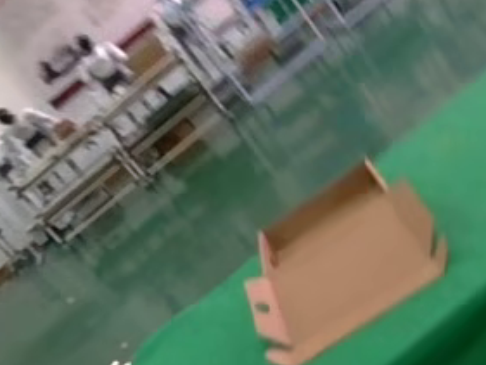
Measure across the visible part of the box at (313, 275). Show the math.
True size: about 29.5 cm
Opposite edges: (252, 315), (423, 206)
Apparent size = sqrt((423 - 252)^2 + (315 - 206)^2) = 203 px
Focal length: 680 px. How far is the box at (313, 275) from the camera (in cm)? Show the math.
Distance = focal length * true size / apparent size = 680 * 29.5 / 203 = 98.8 cm
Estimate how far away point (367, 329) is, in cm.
88.8
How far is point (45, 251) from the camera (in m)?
7.960
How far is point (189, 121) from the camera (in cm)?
710.1
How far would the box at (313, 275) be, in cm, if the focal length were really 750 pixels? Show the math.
Distance = focal length * true size / apparent size = 750 * 29.5 / 203 = 109.0 cm
